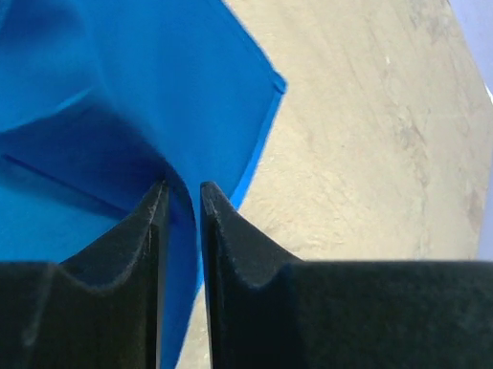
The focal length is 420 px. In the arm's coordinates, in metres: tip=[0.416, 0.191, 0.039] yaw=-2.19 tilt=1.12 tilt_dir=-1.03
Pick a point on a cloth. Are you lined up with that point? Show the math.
Cloth: at (41, 19)
Where the gripper would land, going straight down: (140, 187)
Gap right in the picture ≈ -0.045 m
Gap up in the picture ≈ 0.059 m
Picture right, in the arm's axes = (cos(yaw), sin(yaw)) = (cos(-2.19), sin(-2.19)) = (-0.580, -0.814)
Picture up, in the arm's axes = (-sin(yaw), cos(yaw)) = (0.814, -0.580)
Move = gap right × picture right + gap up × picture up = -0.045 × (-0.580, -0.814) + 0.059 × (0.814, -0.580) = (0.074, 0.002) m
New position = tip + move = (0.416, 0.191) + (0.074, 0.002) = (0.490, 0.193) m
Distance to move = √(0.074² + 0.002²) = 0.074 m
Lined up (within 0.02 m)? 0.074 ≥ 0.02, so no
